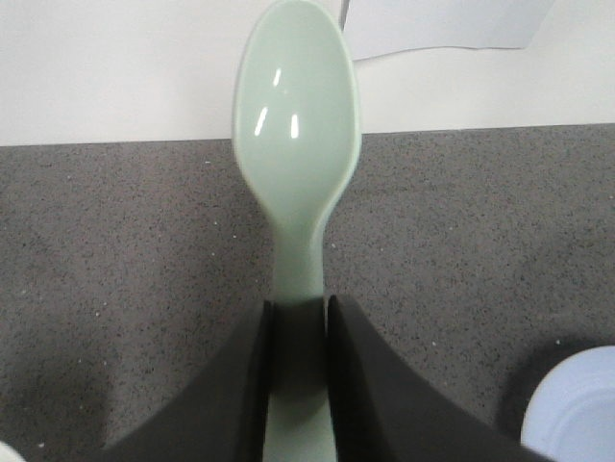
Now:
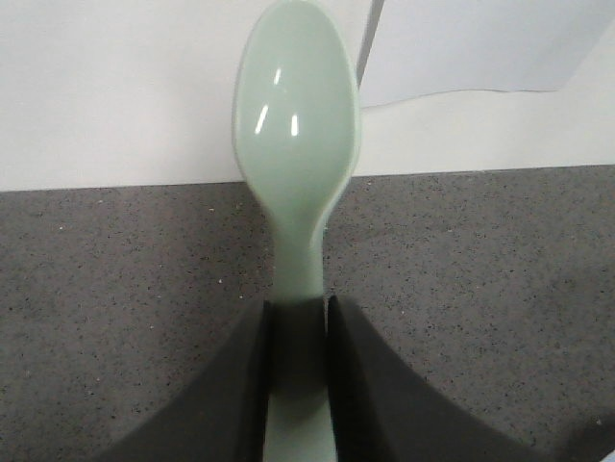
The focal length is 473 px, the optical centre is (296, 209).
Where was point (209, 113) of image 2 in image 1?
[205, 68]
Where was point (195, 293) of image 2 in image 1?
[192, 232]
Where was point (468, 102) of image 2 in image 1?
[442, 60]
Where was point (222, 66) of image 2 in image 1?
[216, 22]
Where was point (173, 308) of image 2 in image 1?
[172, 245]
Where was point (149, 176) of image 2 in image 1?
[149, 132]
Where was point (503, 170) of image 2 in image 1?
[478, 129]
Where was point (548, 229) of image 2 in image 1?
[517, 180]
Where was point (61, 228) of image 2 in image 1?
[68, 177]
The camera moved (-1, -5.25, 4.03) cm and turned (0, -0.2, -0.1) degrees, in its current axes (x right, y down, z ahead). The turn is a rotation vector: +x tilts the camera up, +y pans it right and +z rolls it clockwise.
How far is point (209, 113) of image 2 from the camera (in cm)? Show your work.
Same point in image 1: (205, 68)
Lens distortion: small
Corrected for the turn = (205, 68) rotated by (0, 0.2, 0.1) degrees = (207, 68)
Disparity in y = 68 - 113 = -45 px
Pixels from centre = 68 - 209 = -141 px
Depth = (focal length · move down - pixels from centre · move ahead) / disparity = (473 · (-5.25) - (-141) · 4.03) / (-45) = (-2483.25 - (-568.23)) / (-45) = -1915.02 / (-45) = 42.6 cm
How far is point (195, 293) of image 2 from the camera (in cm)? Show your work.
Same point in image 1: (192, 232)
Lens distortion: small
Corrected for the turn = (192, 232) rotated by (0, 0.2, 0.1) degrees = (194, 232)
Disparity in y = 232 - 293 = -61 px
Pixels from centre = 232 - 209 = 23 px
Depth = (focal length · move down - pixels from centre · move ahead) / disparity = (473 · (-5.25) - 23 · 4.03) / (-61) = (-2483.25 - 92.69) / (-61) = -2575.94 / (-61) = 42.2 cm
